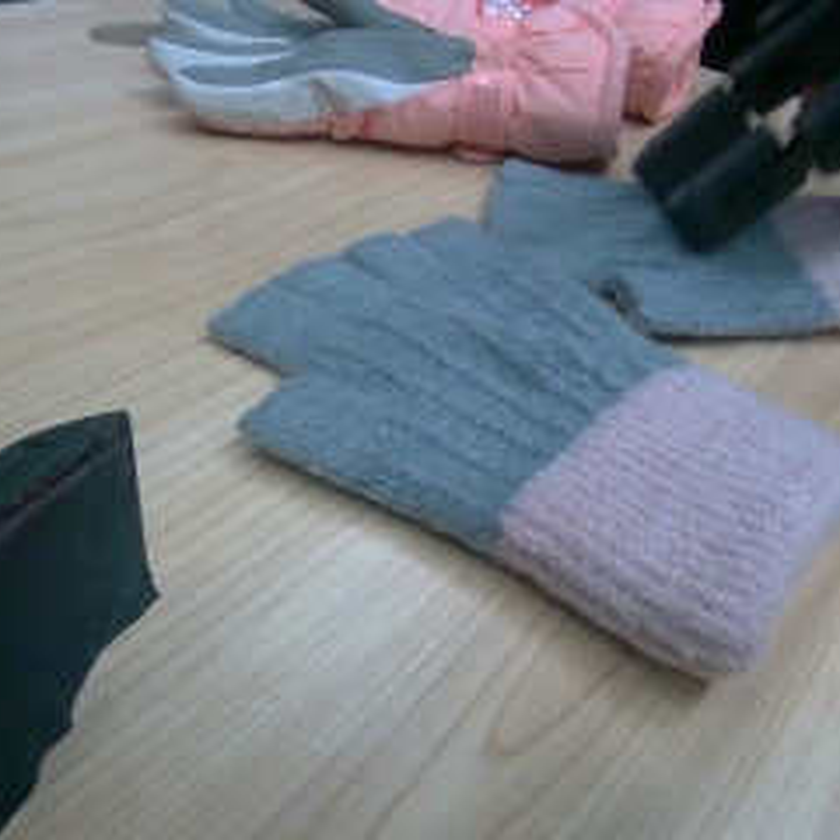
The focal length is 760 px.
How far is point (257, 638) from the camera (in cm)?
14.1
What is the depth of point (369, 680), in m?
0.136
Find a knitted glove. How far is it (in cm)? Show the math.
Pixel: (432, 78)
Opposite edges: (158, 67), (619, 86)
Apparent size = √((619 − 158)² + (86 − 67)²) = 461 px
Real size ≈ 18.9 cm
Depth = focal length × real size ÷ apparent size = 760 × 18.9 ÷ 461 = 31.2 cm
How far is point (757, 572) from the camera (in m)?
0.139
